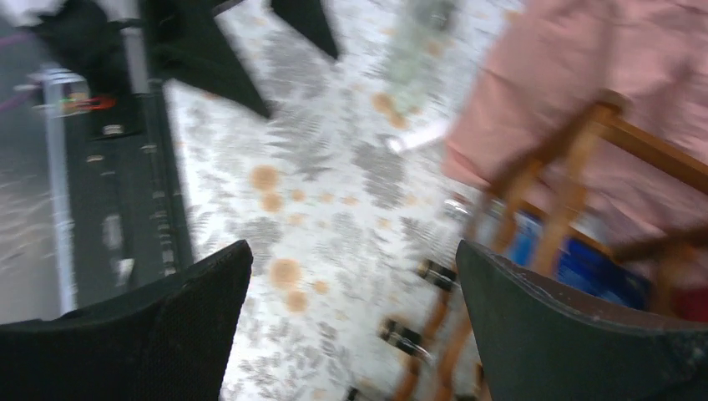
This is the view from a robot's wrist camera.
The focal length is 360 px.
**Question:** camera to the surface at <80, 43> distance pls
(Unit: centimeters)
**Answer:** 44.8

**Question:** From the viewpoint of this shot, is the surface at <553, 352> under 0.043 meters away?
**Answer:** No.

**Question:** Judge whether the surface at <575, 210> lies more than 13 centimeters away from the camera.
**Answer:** Yes.

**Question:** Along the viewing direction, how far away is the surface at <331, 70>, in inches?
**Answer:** 24.6

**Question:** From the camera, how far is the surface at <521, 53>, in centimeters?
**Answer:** 36.9

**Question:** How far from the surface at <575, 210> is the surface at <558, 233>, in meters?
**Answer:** 0.024

